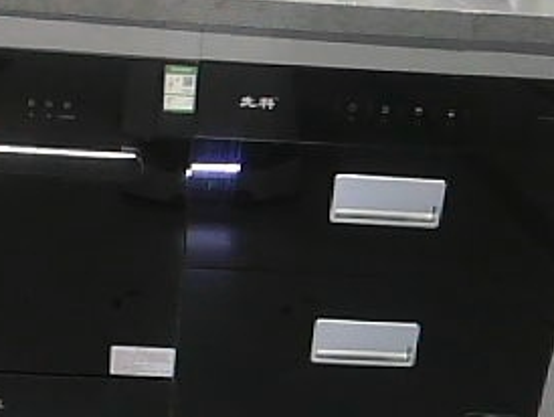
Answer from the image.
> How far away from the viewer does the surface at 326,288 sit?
1.53 meters.
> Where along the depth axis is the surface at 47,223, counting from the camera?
Approximately 1.42 meters.
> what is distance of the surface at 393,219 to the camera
Roughly 1.50 meters from the viewpoint.
